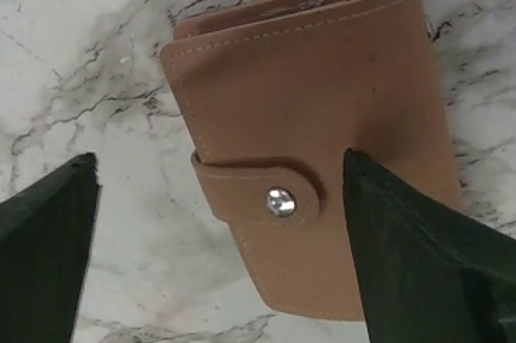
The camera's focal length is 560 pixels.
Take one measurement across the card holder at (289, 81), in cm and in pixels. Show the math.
True size ≈ 7.6 cm
Opposite edges: (201, 186), (447, 125)
Size in the image = √((447 - 201)² + (186 - 125)²) = 253 px
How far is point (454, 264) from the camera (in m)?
0.073
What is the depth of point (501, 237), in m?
0.087
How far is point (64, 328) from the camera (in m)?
0.117
